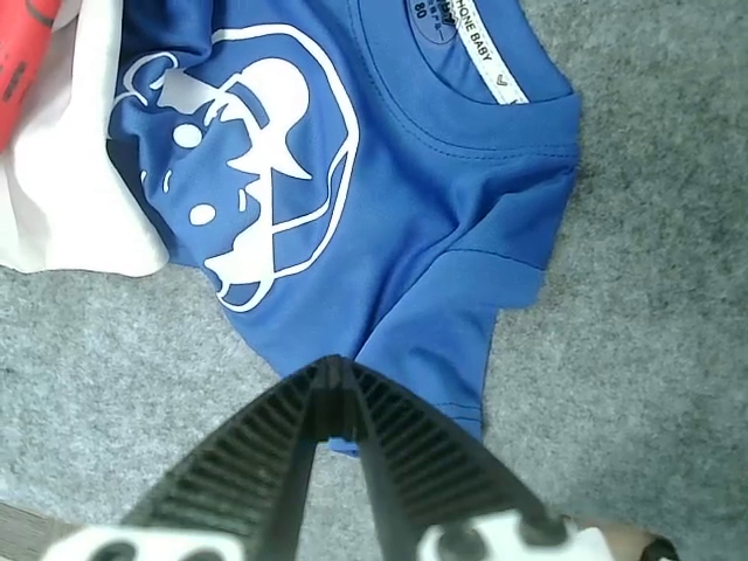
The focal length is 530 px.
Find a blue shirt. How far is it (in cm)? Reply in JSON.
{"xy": [433, 212], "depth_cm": 22.2}
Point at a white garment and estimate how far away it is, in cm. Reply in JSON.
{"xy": [69, 174], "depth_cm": 21.9}
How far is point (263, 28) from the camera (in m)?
0.23
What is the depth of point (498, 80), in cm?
22.3
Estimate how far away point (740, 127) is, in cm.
21.6
